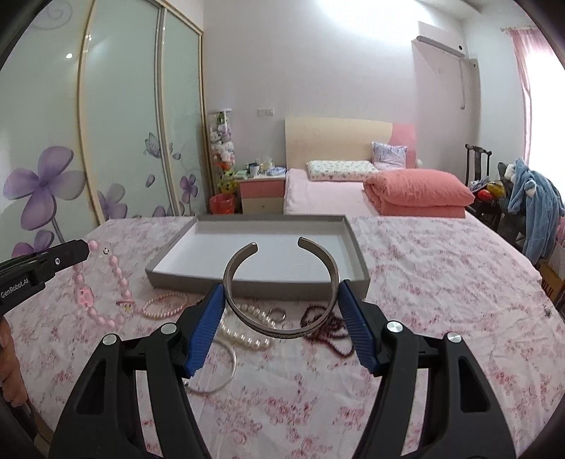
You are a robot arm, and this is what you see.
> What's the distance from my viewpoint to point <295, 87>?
It's roughly 194.0 centimeters from the lens.
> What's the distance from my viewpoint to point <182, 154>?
It's roughly 171.8 centimeters from the lens.
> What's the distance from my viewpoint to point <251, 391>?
It's roughly 16.3 centimeters from the lens.
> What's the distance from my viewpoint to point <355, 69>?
It's roughly 178.4 centimeters from the lens.
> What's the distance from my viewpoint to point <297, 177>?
It's roughly 198.5 centimeters from the lens.
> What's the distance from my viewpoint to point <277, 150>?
It's roughly 225.4 centimeters from the lens.
